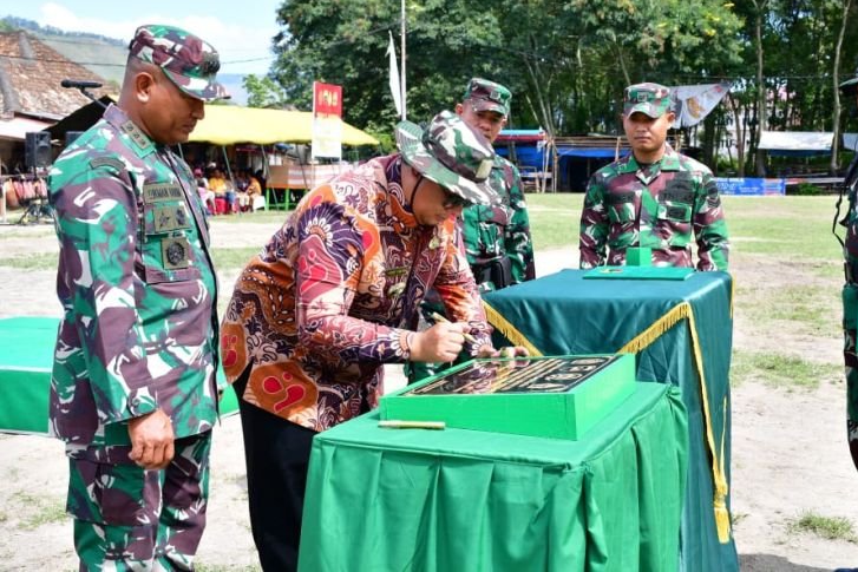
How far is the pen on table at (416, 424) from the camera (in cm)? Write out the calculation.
Opposite edges: (378, 423), (445, 425)
True size ~ 15.1 cm
Size in the image = sqrt((445 - 378)**2 + (425 - 423)**2) = 67 px
Focal length ~ 920 px
Distance = focal length * true size / size in the image = 920 * 15.1 / 67 = 207.3 cm
